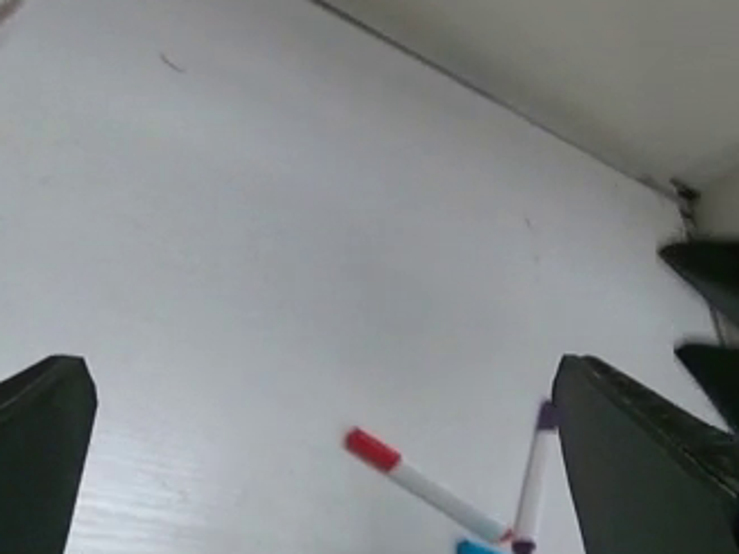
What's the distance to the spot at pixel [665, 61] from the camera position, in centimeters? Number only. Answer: 78.1
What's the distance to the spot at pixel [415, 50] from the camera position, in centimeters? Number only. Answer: 74.4
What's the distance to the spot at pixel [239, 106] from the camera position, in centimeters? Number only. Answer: 54.6
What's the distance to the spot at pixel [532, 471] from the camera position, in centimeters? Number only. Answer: 57.5
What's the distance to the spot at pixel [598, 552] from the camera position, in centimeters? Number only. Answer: 12.5
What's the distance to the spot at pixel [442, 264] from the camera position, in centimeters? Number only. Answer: 61.3
